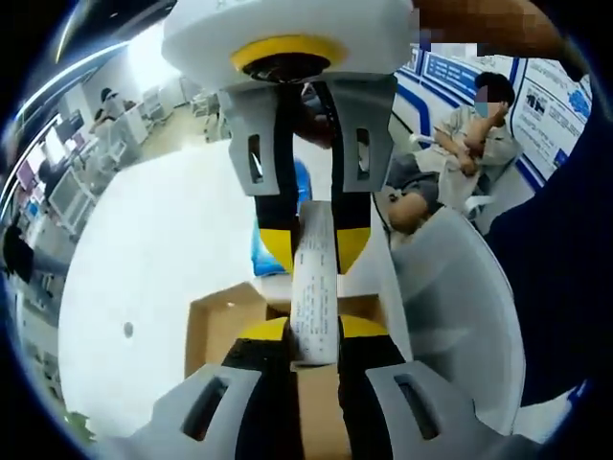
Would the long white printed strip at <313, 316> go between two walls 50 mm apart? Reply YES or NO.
YES
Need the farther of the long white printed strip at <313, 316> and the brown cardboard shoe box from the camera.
I think the brown cardboard shoe box.
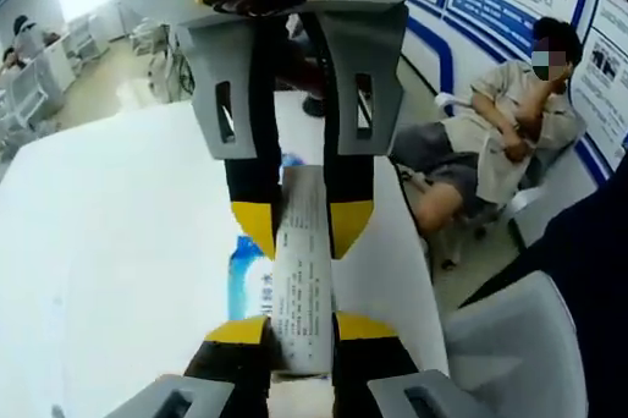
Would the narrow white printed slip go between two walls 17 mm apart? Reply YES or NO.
NO
